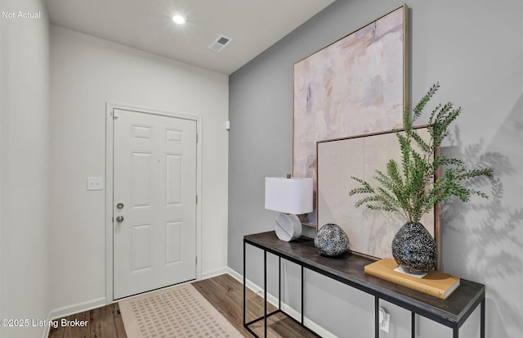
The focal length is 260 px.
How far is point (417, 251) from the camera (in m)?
1.188
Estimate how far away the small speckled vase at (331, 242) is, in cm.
157.3
